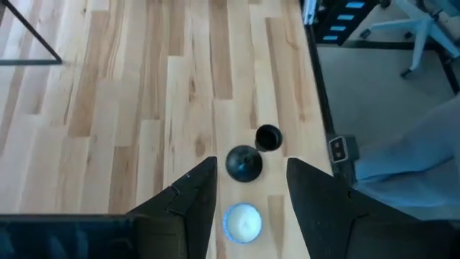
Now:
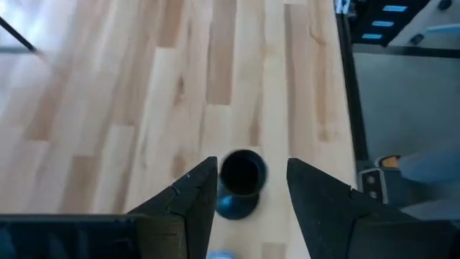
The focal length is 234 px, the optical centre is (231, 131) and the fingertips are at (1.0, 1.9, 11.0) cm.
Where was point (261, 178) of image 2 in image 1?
[278, 141]
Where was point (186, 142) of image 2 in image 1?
[203, 130]
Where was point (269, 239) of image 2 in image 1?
[272, 193]
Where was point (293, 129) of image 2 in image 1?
[281, 113]
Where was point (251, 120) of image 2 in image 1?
[250, 110]
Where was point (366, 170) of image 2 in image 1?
[333, 139]
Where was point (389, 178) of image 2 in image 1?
[348, 142]
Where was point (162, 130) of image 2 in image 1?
[183, 122]
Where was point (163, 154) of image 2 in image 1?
[186, 140]
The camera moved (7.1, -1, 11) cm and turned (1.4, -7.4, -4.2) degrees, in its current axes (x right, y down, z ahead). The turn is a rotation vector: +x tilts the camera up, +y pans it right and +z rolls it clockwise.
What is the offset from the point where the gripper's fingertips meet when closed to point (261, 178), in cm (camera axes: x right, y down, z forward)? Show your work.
Match in image 1: (278, 141)
Lens distortion: small
Without the rotation = (278, 141) rotated by (-1.4, 7.4, 4.2) degrees = (309, 152)
Parallax in x = 309 - 261 = 48 px
Pixels from centre = 309 - 231 = 78 px
Depth = (focal length * move right - pixels from centre * move ahead) / parallax = (234 * 7.1 - 78 * 11) / 48 = (1661.4 - 858) / 48 = 803.4 / 48 = 16.7 cm
Right of the camera = (x - centre x) * depth / focal length = (261 - 231) * 16.7 / 234 = 2.1 cm
Down from the camera = (y - centre y) * depth / focal length = (178 - 131) * 16.7 / 234 = 3.4 cm
Offset = (right, down, depth) - fingertips = (2.1, 3.4, 16.7) - (1.0, 1.9, 11.0) = (1.1, 1.5, 5.7) cm
If I closed now, would that point be between the fingertips? no
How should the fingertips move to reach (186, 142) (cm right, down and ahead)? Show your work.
Match in image 1: (203, 130)
Lens distortion: small
Without the rotation = (203, 130) rotated by (-1.4, 7.4, 4.2) degrees = (233, 135)
Parallax in x = 233 - 186 = 47 px
Pixels from centre = 233 - 231 = 2 px
Depth = (focal length * move right - pixels from centre * move ahead) / parallax = (234 * 7.1 - 2 * 11) / 47 = (1661.4 - 22) / 47 = 1639.4 / 47 = 34.9 cm
Right of the camera = (x - centre x) * depth / focal length = (186 - 231) * 34.9 / 234 = -6.7 cm
Down from the camera = (y - centre y) * depth / focal length = (142 - 131) * 34.9 / 234 = 1.6 cm
Offset = (right, down, depth) - fingertips = (-6.7, 1.6, 34.9) - (1.0, 1.9, 11.0) = (-7.7, -0.3, 23.9) cm
If I closed now, would that point be between the fingertips? no
